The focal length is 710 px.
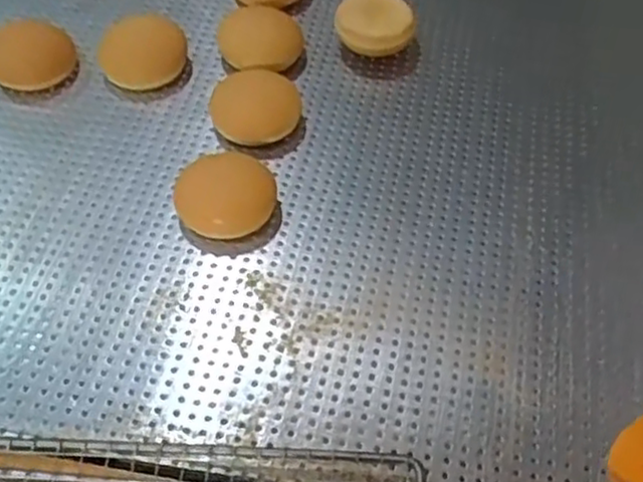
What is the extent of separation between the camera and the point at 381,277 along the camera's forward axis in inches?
27.04

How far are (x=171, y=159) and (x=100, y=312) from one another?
20.9cm

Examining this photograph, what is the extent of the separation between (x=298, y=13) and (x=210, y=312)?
0.467m

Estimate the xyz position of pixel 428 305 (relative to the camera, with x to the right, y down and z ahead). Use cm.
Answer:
(10.3, 6.2, 66.3)

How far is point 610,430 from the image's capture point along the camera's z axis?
0.567 meters

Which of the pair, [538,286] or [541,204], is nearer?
[538,286]

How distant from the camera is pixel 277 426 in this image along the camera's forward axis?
0.586 metres

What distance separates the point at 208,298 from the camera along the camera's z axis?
0.679m

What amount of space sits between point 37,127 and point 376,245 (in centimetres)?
41.6

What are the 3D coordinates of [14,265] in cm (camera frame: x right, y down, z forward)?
(-29.2, 2.5, 71.1)

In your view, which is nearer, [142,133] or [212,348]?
[212,348]

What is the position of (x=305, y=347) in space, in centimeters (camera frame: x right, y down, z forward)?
(-1.2, 9.7, 63.8)

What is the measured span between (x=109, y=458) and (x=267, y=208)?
282 millimetres

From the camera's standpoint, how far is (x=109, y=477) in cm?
55.3

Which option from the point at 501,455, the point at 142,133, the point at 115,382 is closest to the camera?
the point at 501,455

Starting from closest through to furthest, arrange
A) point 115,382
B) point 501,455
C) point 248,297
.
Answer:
1. point 501,455
2. point 115,382
3. point 248,297

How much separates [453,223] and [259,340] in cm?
23.8

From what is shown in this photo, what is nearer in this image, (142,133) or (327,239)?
(327,239)

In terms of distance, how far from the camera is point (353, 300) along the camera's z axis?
0.671 meters

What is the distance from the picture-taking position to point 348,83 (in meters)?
0.891

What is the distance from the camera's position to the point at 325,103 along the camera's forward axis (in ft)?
2.817

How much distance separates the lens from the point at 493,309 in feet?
2.144

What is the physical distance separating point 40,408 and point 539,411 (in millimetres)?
416
